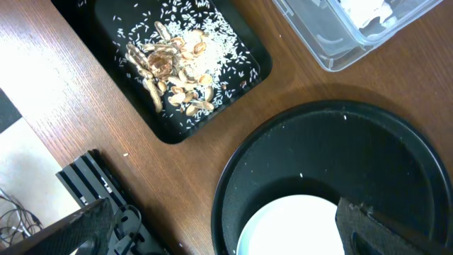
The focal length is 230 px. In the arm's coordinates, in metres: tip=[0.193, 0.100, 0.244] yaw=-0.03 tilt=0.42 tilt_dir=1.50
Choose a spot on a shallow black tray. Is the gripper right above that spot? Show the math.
Shallow black tray: at (247, 67)
Where the gripper would land: (223, 144)
Error right in the image ~ 0.035 m
Error up in the image ~ 0.117 m
Image right, in the arm's axes = (cos(yaw), sin(yaw)) = (cos(-0.03), sin(-0.03)) = (1.000, -0.030)
Image up, in the arm's axes = (-sin(yaw), cos(yaw)) = (0.030, 1.000)
Move = error right * image right + error up * image up = 0.035 * (1.000, -0.030) + 0.117 * (0.030, 1.000) = (0.039, 0.116) m
Goal = tip + move = (0.193, 0.100) + (0.039, 0.116) = (0.232, 0.216) m
Distance to move = sqrt(0.039**2 + 0.116**2) = 0.122 m
Lined up (within 0.02 m)? 0.122 >= 0.02, so no
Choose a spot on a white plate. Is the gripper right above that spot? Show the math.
White plate: at (290, 227)
Where the gripper would land: (223, 144)
Error right in the image ~ 0.107 m
Error up in the image ~ -0.128 m
Image right, in the arm's axes = (cos(yaw), sin(yaw)) = (cos(-0.03), sin(-0.03)) = (1.000, -0.030)
Image up, in the arm's axes = (-sin(yaw), cos(yaw)) = (0.030, 1.000)
Move = error right * image right + error up * image up = 0.107 * (1.000, -0.030) + (-0.128) * (0.030, 1.000) = (0.103, -0.131) m
Goal = tip + move = (0.193, 0.100) + (0.103, -0.131) = (0.296, -0.031) m
Distance to move = sqrt(0.103**2 + (-0.131)**2) = 0.167 m
Lined up (within 0.02 m)? 0.167 >= 0.02, so no
